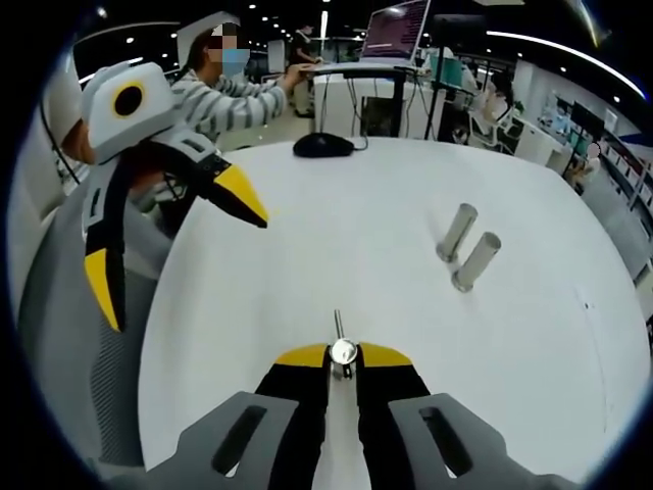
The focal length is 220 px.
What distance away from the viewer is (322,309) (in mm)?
178

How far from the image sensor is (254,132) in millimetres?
2624

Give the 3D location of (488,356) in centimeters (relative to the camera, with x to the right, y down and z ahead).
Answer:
(13.5, 9.6, 14.1)

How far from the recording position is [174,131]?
0.121 m

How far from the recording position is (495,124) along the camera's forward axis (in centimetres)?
134.5

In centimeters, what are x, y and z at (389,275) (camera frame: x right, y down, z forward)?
(5.0, 2.4, 20.2)

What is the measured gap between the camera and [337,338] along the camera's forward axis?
0.528 ft

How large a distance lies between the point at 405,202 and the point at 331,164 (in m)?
0.145

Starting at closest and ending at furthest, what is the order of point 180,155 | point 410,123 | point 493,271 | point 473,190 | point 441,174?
point 180,155 → point 493,271 → point 473,190 → point 441,174 → point 410,123

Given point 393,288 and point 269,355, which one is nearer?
point 269,355

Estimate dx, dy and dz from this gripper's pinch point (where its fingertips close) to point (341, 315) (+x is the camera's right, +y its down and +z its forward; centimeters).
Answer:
(-0.1, -0.7, 4.9)

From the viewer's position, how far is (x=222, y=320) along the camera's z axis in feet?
0.550

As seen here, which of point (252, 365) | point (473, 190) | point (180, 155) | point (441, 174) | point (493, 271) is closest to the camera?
point (180, 155)

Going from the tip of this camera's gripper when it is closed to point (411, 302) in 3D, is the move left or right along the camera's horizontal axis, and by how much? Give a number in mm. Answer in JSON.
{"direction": "right", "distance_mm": 63}

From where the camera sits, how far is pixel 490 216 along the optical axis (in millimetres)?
265

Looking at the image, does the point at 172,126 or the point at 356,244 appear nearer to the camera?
the point at 172,126

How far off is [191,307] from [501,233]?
1.287 ft

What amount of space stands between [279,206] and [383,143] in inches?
11.05

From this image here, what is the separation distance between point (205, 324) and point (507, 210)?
44.7cm

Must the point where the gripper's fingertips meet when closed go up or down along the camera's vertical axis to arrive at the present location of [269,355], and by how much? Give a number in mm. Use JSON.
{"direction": "down", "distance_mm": 22}

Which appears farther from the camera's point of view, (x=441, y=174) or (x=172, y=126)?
(x=441, y=174)

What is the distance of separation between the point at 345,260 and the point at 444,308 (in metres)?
0.106

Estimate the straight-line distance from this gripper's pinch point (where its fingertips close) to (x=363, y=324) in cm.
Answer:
4.8

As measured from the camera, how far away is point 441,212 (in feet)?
0.869

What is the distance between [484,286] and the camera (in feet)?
0.622

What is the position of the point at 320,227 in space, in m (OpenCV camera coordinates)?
(-0.018, -0.025, 0.244)

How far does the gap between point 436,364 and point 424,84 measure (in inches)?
84.04
